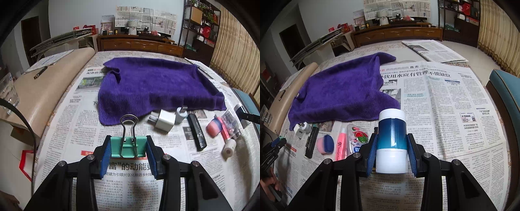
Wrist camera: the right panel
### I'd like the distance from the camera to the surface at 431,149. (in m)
Roughly 0.145 m.

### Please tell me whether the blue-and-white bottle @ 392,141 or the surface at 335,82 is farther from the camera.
The surface at 335,82.

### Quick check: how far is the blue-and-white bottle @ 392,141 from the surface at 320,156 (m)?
Roughly 0.179 m.

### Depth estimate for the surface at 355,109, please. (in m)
Roughly 0.177 m.

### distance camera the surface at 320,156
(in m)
Roughly 0.157 m.

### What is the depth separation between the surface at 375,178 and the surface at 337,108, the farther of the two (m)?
Roughly 0.047 m.

